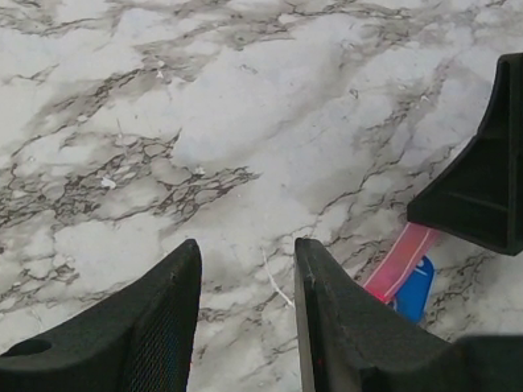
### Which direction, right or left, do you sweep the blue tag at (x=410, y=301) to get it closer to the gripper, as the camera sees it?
left

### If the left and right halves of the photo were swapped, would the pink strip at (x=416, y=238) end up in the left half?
yes

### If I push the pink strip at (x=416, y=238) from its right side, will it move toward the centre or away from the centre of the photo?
toward the centre

